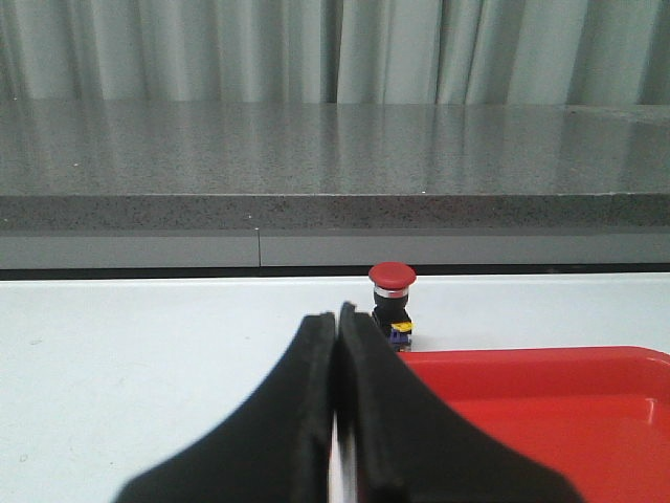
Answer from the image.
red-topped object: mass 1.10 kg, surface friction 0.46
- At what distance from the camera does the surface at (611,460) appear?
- ~13 inches
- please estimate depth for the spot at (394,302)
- ~17 inches
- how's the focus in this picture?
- the background is fairly sharp, but the dark gripper up close is blurry.
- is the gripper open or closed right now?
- looks closed, or nearly so
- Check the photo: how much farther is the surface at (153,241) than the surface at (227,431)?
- ~19 inches
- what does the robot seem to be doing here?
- it's not clear, but it may be reaching toward the small red-topped object.
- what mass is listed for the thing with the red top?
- 1.10 kg
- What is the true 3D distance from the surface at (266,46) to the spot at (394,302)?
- ~32 inches
